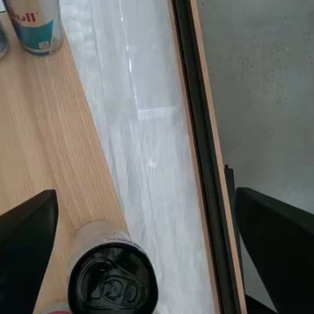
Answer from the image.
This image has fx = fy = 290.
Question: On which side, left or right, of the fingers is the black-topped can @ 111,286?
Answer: Pretty sure it's left.

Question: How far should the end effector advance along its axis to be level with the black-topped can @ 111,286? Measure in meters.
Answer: 0.031 meters from the fingertips.

